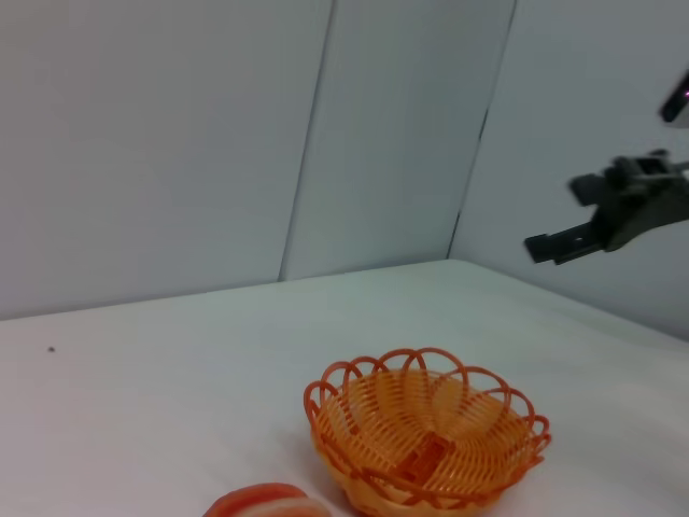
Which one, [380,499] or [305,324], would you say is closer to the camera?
[380,499]

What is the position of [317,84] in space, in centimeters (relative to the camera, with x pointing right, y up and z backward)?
(-1.9, 16.9, -62.8)

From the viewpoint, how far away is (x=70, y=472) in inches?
12.66

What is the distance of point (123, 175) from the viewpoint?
495mm

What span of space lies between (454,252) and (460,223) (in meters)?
0.04

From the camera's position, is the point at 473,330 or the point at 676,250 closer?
the point at 473,330

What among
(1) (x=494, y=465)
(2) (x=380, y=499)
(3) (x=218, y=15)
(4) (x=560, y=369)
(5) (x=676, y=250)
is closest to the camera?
(2) (x=380, y=499)

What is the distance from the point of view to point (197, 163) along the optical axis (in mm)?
546

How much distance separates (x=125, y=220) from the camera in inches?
20.10

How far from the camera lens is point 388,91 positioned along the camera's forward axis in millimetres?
719

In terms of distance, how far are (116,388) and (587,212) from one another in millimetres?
664

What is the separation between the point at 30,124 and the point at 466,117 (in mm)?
589

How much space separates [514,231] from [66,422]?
0.70 metres

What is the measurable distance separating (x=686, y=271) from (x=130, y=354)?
66.4 centimetres

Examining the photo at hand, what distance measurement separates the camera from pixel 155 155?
0.51 metres

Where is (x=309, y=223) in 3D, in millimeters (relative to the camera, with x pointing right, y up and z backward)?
(-29, 40, -689)

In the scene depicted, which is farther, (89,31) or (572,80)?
(572,80)

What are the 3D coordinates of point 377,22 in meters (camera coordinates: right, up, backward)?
(0.041, 0.243, -0.669)

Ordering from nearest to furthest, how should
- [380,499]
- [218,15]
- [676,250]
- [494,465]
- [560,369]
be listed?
[380,499], [494,465], [218,15], [560,369], [676,250]

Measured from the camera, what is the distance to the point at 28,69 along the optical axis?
418 millimetres

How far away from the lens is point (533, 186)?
0.90 metres

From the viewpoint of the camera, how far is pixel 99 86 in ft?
1.50

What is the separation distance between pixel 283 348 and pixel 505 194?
20.44 inches
